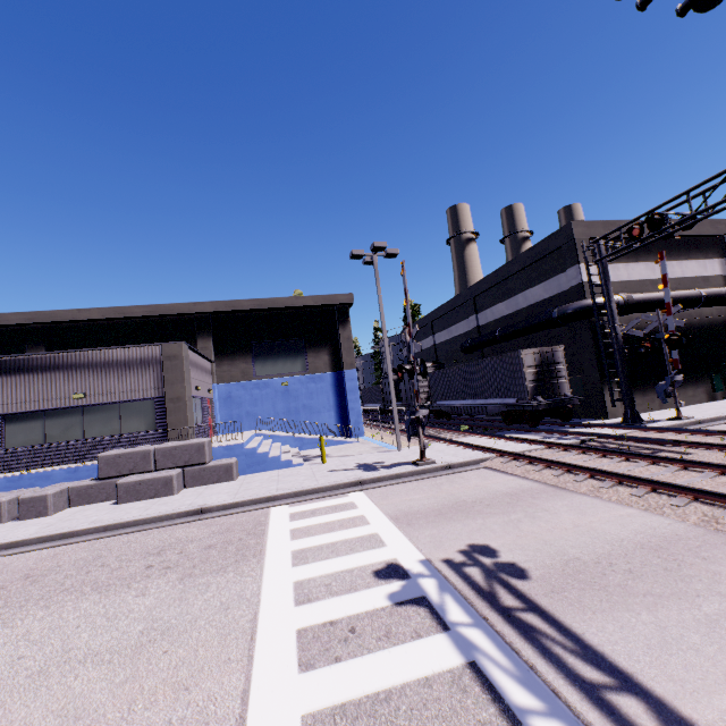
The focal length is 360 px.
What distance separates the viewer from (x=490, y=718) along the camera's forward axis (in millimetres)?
3250

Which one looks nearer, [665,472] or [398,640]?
[398,640]

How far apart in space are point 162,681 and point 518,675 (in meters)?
3.99

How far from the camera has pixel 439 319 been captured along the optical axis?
37.7m

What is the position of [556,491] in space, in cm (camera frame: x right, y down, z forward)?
(494, 329, 927)

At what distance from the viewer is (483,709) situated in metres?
3.35

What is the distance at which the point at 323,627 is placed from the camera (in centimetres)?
486

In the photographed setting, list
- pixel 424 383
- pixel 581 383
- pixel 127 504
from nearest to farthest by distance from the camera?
pixel 127 504 → pixel 581 383 → pixel 424 383

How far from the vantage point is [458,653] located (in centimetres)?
408

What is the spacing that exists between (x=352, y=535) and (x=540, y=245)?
21.4m

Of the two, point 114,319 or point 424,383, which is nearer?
point 114,319

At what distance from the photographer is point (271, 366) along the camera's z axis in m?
26.6

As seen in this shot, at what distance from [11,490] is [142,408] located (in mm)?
5160

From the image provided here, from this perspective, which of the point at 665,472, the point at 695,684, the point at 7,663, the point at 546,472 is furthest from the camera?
the point at 546,472

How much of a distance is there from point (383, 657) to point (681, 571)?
14.4ft

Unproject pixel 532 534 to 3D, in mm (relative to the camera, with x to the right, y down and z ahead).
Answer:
(3232, 3275, 6918)

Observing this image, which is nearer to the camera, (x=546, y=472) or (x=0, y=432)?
(x=546, y=472)

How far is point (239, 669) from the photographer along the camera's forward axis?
14.0 ft

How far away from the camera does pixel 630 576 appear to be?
16.9 ft

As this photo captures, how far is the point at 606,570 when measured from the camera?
17.7 ft

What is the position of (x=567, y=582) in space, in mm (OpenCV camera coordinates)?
(2937, 3149, 5207)

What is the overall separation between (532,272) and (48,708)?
86.4 ft

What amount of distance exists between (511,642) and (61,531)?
1203 cm
